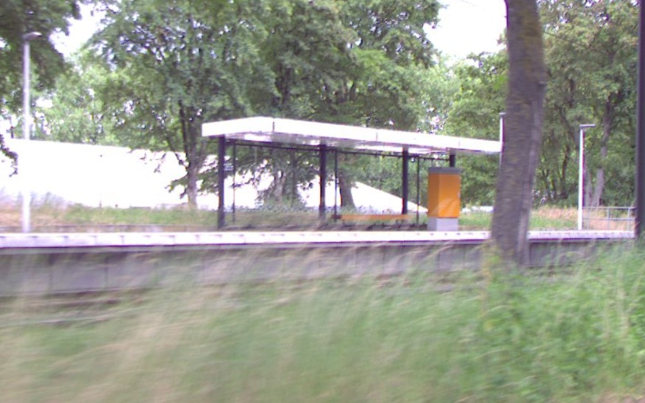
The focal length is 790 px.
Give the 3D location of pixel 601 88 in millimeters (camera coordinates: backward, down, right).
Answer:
(-34192, -4567, 11623)

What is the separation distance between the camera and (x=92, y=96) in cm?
2371

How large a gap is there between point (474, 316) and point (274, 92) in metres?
20.2

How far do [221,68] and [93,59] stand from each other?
3589mm

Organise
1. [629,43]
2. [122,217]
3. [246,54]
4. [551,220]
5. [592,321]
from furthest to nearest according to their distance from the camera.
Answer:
[629,43] → [551,220] → [246,54] → [122,217] → [592,321]

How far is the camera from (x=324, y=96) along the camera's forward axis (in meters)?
32.4

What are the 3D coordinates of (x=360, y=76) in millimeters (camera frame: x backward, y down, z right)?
(-28570, -4321, 1320)

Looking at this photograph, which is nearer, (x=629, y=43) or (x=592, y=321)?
(x=592, y=321)

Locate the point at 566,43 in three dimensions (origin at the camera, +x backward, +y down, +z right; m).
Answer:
(-34.76, -6.48, 10.40)

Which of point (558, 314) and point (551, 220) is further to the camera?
point (551, 220)

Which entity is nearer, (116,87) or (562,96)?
(116,87)

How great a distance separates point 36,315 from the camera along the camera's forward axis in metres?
4.35

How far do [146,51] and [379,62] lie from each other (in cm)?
970

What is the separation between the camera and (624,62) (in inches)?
1318

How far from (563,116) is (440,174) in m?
16.0

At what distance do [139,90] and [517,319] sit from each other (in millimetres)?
21476

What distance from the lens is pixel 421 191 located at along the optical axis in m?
25.1

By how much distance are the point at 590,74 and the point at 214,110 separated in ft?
59.1

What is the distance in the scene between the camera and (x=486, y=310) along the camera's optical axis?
209 inches

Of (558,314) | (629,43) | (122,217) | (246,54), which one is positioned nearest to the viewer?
(558,314)

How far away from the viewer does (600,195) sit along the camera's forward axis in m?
35.6

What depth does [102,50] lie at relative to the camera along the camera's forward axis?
20473 mm

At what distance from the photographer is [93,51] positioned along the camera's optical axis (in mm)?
20394
